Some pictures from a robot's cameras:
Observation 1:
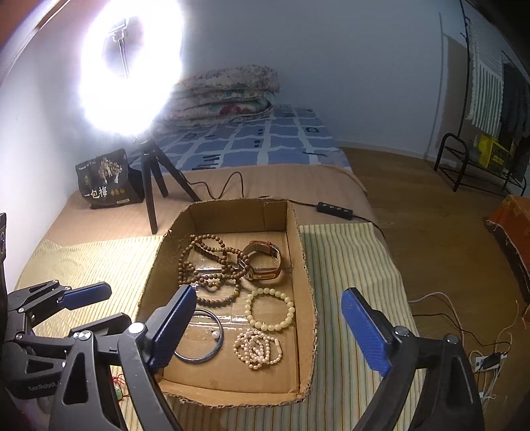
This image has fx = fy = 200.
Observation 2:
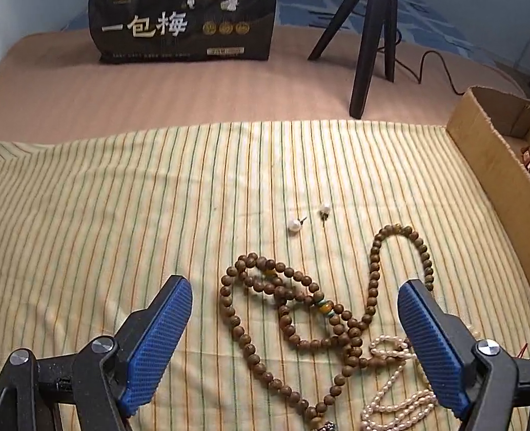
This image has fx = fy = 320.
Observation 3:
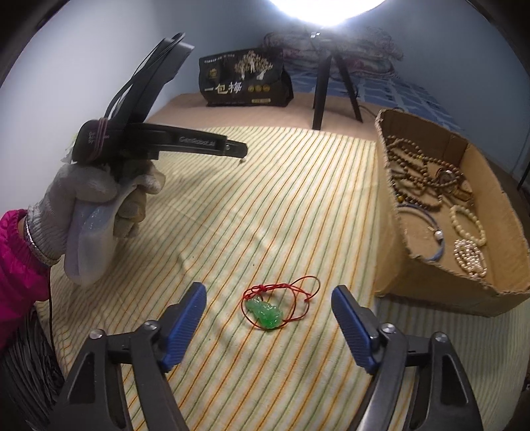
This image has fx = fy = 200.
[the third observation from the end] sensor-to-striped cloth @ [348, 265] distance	28 cm.
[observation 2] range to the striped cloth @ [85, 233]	21 cm.
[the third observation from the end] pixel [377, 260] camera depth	28 cm.
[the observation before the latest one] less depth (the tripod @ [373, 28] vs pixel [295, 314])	Pixel [295, 314].
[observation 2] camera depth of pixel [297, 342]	18 cm.
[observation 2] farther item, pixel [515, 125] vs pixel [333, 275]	Pixel [515, 125].
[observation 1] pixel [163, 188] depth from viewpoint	44 cm.
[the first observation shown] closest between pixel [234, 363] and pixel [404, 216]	Pixel [234, 363].
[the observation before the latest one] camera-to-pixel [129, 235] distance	21 cm.
